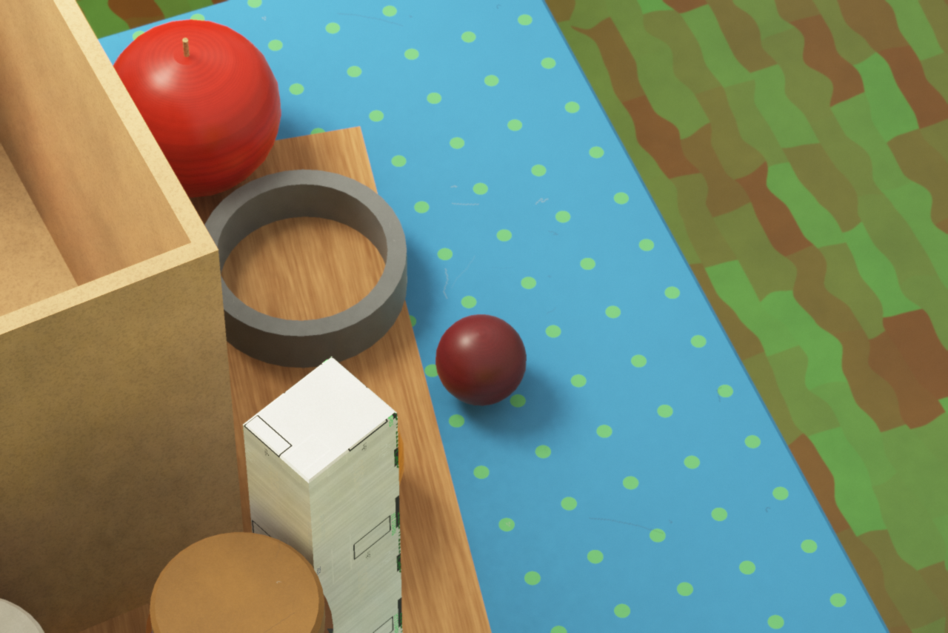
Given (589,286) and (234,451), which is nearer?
(234,451)

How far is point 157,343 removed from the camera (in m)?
1.352

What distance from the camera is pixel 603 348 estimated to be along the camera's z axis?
5.151ft

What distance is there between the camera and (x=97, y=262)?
152.0 centimetres

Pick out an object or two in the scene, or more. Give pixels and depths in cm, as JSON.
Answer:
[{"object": "ball", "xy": [481, 359], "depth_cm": 152.2}]

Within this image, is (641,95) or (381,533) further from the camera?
(641,95)

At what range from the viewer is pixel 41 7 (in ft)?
4.674

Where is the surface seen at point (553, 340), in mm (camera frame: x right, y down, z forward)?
(35, 11, 1572)

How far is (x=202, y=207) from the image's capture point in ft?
5.300

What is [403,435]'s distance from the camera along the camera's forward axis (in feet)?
5.058

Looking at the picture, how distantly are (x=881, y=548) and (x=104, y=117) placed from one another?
1010 mm

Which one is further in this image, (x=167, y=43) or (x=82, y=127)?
(x=167, y=43)

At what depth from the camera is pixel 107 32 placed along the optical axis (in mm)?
2540

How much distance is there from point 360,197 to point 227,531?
0.620 feet

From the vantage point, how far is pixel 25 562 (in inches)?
56.05

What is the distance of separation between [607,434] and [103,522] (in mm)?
240

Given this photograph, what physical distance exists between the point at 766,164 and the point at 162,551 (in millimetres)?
1079

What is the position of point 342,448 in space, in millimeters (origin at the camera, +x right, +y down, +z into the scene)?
(-48, 49, 1299)
